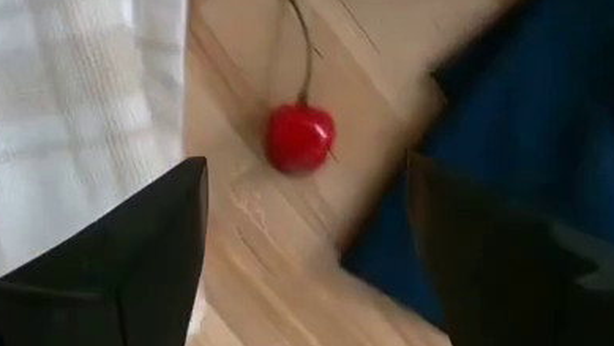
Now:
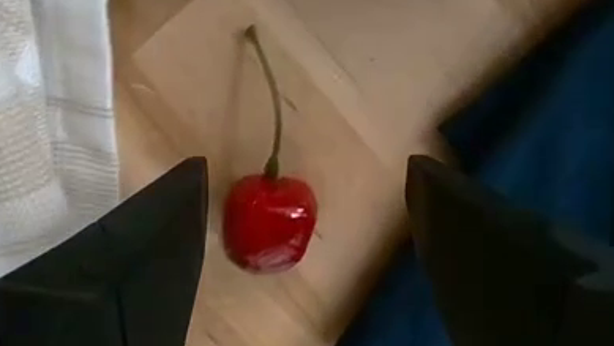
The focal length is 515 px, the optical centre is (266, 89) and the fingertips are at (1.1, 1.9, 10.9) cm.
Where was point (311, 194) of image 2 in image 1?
[331, 121]
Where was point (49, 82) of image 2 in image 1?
[138, 25]
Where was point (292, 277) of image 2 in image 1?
[312, 192]
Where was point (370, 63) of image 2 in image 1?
[380, 23]
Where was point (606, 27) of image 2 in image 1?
out of view
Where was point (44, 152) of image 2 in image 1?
[137, 71]
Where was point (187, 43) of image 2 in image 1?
[241, 2]
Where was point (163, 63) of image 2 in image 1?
[221, 17]
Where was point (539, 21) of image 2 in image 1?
out of view
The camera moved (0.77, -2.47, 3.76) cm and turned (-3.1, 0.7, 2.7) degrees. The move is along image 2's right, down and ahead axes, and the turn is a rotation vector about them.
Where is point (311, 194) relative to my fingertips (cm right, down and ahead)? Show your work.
In image 1: (331, 121)
Lens distortion: small
Corrected for the turn = (331, 121) rotated by (3.1, -0.7, -2.7) degrees = (325, 90)
Parallax in y = 90 - 194 = -104 px
Pixels from centre = 90 - 89 = 1 px
Depth = (focal length · move down - pixels from centre · move ahead) / parallax = (515 · (-2.47) - 1 · 3.76) / (-104) = (-1272.05 - 3.76) / (-104) = -1275.81 / (-104) = 12.3 cm
Right of the camera = (x - centre x) · depth / focal length = (311 - 266) · 12.3 / 515 = 1.1 cm
Down from the camera = (y - centre y) · depth / focal length = (194 - 89) · 12.3 / 515 = 2.5 cm
Offset = (right, down, depth) - fingertips = (1.1, 2.5, 12.3) - (1.1, 1.9, 10.9) = (0.0, 0.6, 1.4) cm
Between the fingers? maybe
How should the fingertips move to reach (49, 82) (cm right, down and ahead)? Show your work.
In image 1: (138, 25)
Lens distortion: small
Corrected for the turn = (138, 25) rotated by (3.1, -0.7, -2.7) degrees = (127, 3)
Parallax in y = 3 - 82 = -79 px
Pixels from centre = 3 - 89 = -86 px
Depth = (focal length · move down - pixels from centre · move ahead) / parallax = (515 · (-2.47) - (-86) · 3.76) / (-79) = (-1272.05 - (-323.36)) / (-79) = -948.69 / (-79) = 12.0 cm
Right of the camera = (x - centre x) · depth / focal length = (49 - 266) · 12.0 / 515 = -5.1 cm
Down from the camera = (y - centre y) · depth / focal length = (82 - 89) · 12.0 / 515 = -0.2 cm
Offset = (right, down, depth) - fingertips = (-5.1, -0.2, 12.0) - (1.1, 1.9, 10.9) = (-6.2, -2.1, 1.1) cm
Between the fingers? no
